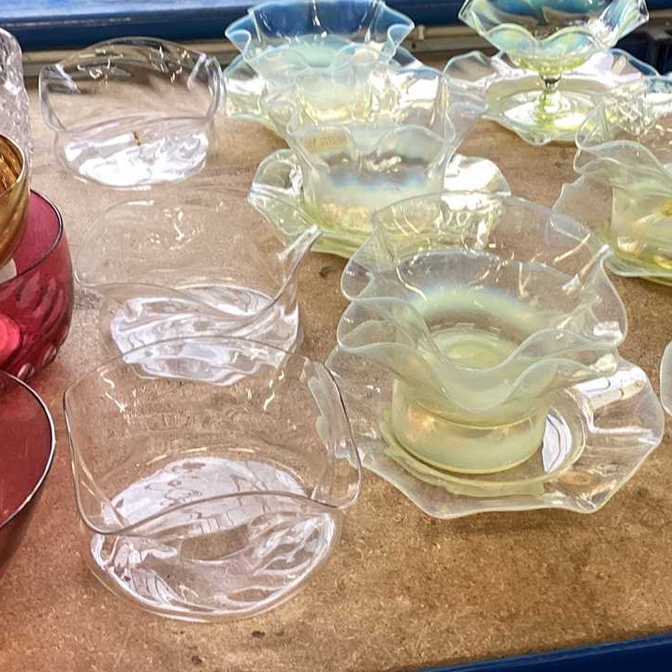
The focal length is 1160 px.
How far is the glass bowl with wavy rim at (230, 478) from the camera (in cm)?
72.8
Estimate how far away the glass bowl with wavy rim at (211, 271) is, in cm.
91.1
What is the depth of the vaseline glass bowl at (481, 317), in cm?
78.8
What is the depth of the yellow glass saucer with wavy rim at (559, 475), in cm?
73.3
